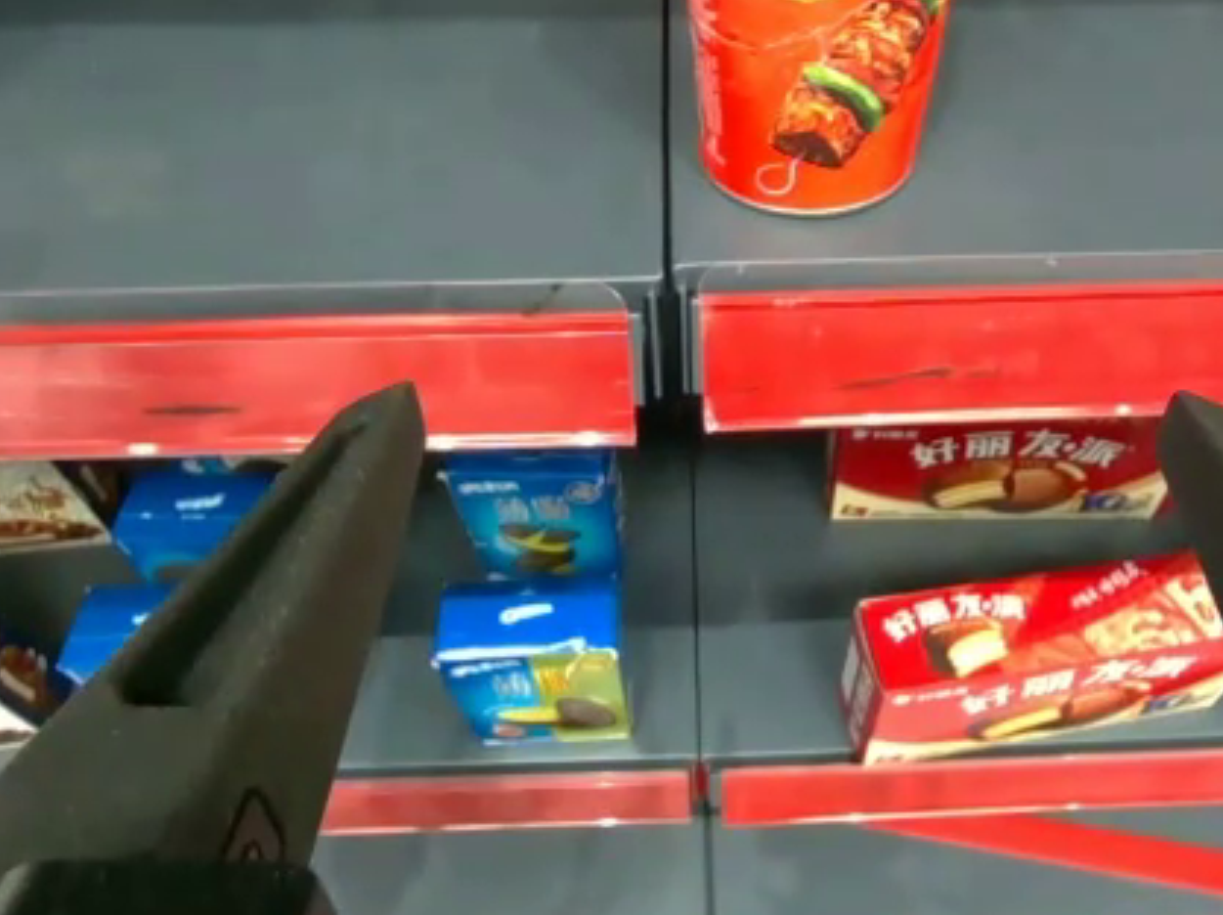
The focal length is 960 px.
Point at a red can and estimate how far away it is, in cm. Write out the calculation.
Position in the image: (808, 51)
Endpoints: (696, 68), (934, 68)
Size in the image = 934 - 696 = 238 px
True size ≈ 6.7 cm
Depth = focal length × true size / size in the image = 960 × 6.7 / 238 = 27.0 cm
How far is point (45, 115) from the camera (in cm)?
31.8
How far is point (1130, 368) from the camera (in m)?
0.301
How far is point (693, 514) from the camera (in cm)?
69.3
